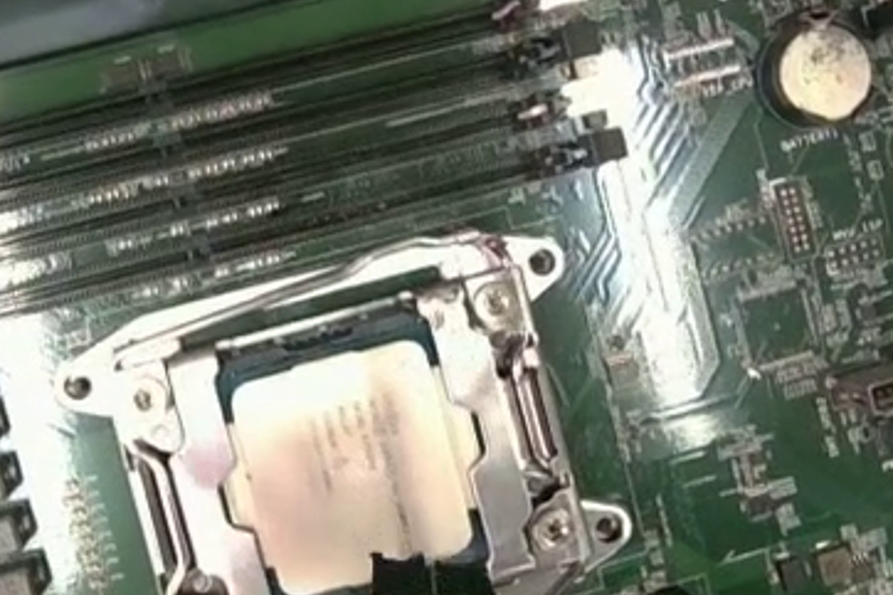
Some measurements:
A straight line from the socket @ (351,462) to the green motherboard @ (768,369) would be 9.1 cm long.
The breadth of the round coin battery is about 2.4 cm.
